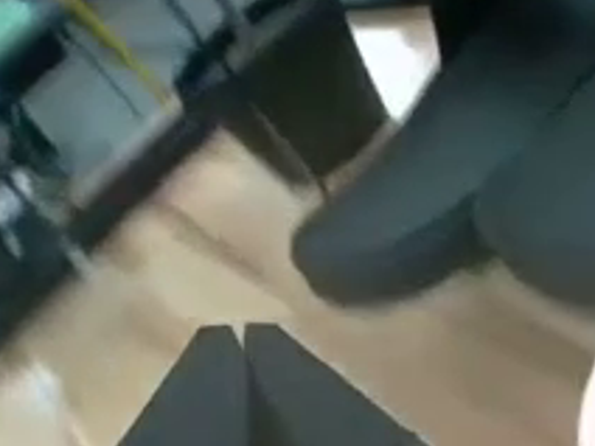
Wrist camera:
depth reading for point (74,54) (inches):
42.8
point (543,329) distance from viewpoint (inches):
14.4
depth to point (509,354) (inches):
14.5
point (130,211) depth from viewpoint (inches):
29.8
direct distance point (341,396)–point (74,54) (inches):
41.8
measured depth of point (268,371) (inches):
3.6
